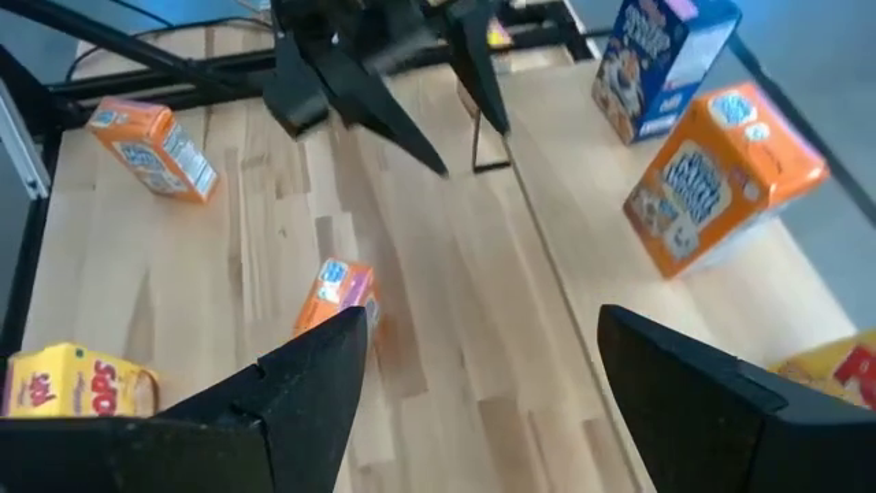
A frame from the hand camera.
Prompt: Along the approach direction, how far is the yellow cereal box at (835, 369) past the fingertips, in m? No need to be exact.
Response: About 0.11 m along the axis.

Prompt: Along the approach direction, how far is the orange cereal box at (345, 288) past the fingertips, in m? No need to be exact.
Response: About 0.23 m along the axis.

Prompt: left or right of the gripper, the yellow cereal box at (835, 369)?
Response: Should be right.

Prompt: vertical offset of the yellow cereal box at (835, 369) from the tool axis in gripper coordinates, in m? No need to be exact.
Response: For the arm to point straight at the yellow cereal box at (835, 369), its up/down shift in gripper coordinates is 0.10 m down.

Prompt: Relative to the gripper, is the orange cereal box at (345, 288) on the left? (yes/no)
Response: Yes.

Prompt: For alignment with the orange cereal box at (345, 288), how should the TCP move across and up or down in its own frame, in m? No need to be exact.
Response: Move 0.09 m to the left and 0.10 m down.

